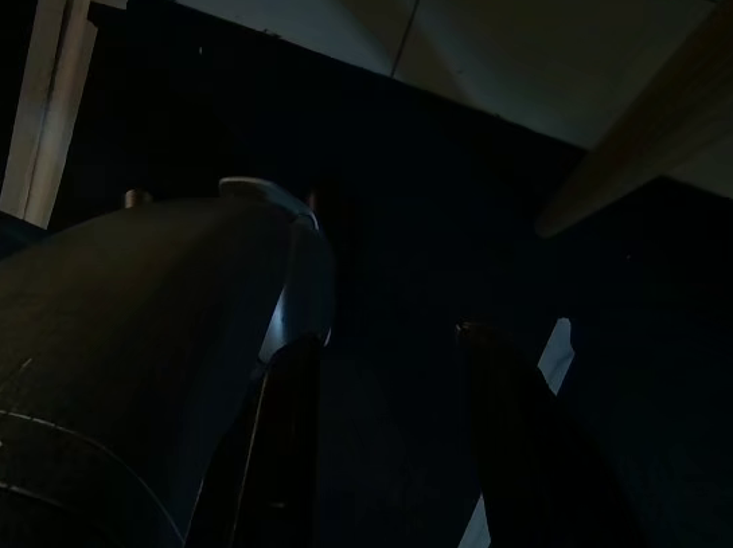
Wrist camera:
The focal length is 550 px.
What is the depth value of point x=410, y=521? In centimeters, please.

66.3 centimeters

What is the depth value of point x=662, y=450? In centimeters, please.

64.0 centimeters

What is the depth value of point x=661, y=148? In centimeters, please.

27.2 centimeters

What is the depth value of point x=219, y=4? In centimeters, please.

59.2 centimeters

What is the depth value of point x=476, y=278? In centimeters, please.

62.4 centimeters

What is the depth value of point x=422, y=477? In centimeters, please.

65.5 centimeters

